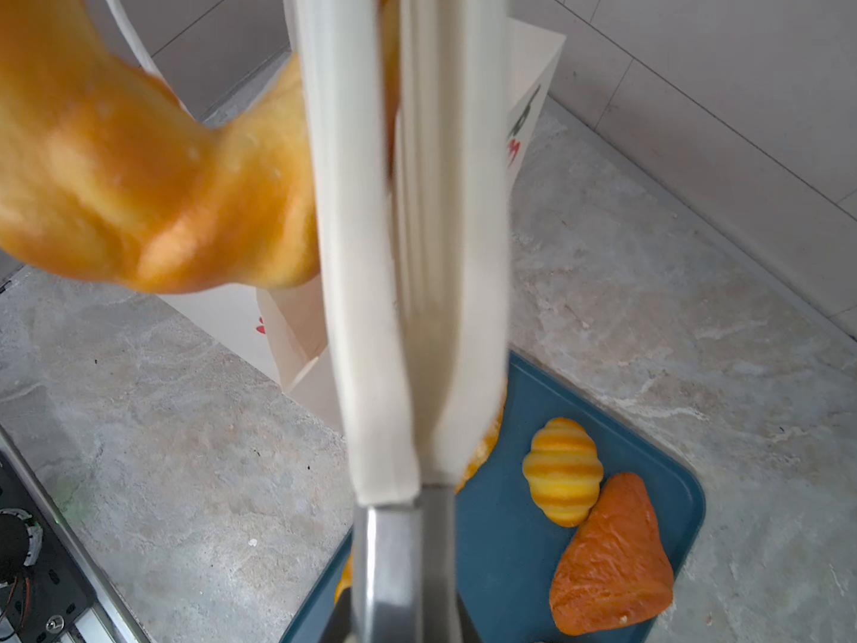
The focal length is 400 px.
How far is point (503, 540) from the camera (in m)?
0.394
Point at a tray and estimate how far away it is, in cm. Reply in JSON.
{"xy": [512, 543], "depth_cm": 39.3}
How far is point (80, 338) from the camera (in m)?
0.466
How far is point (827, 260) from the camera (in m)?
0.416
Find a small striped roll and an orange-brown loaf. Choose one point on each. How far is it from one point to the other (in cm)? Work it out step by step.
Small striped roll: pixel (563, 471), depth ≈ 35.9 cm
Orange-brown loaf: pixel (611, 588), depth ≈ 34.4 cm
Difference in the image plane ≈ 9.7 cm
Depth difference = 35.9 - 34.4 = 1.5 cm
Straight-line distance = sqrt(difference in the image plane^2 + depth difference^2) = sqrt(9.7^2 + 1.5^2) = 9.8 cm
